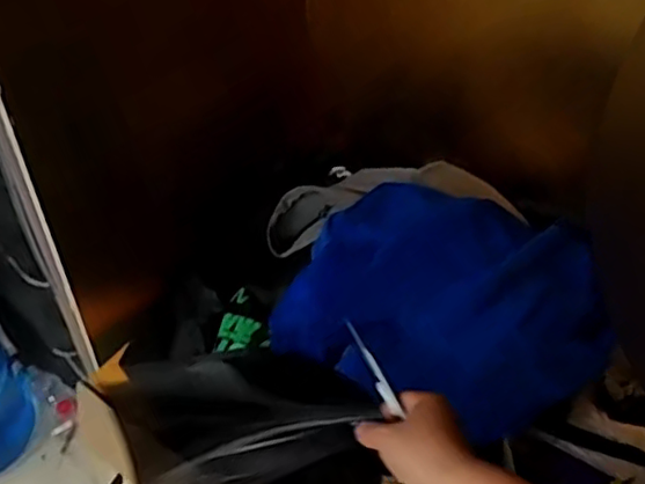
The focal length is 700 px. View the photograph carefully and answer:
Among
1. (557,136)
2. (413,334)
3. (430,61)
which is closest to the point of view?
(413,334)

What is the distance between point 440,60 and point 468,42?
0.257 feet

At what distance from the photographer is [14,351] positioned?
4.870 feet

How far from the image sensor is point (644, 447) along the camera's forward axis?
1.044m

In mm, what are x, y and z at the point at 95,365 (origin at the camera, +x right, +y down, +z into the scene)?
(-400, 218, 1220)

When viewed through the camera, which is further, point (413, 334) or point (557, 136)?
point (557, 136)

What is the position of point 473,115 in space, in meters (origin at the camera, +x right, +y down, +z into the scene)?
(0.260, -0.219, 1.216)

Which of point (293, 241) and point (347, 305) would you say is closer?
point (347, 305)

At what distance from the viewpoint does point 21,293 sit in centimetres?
123.7

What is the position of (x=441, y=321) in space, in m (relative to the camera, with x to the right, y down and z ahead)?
(0.154, 0.103, 0.908)

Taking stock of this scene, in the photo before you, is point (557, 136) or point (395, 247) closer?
point (395, 247)

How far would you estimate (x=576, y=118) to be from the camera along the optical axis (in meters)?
1.034

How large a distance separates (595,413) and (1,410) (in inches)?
43.54

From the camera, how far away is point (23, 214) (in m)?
1.010

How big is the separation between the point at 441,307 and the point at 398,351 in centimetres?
8.0

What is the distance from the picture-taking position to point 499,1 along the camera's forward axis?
1.025 meters

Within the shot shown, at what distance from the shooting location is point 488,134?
3.975ft

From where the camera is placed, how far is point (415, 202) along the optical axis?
985 millimetres

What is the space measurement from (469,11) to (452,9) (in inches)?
1.41

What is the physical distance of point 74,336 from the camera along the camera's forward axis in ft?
3.911

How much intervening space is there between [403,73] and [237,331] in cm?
58.0

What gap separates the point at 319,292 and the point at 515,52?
1.563 ft

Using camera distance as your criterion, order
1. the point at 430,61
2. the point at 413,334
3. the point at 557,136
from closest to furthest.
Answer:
the point at 413,334
the point at 557,136
the point at 430,61
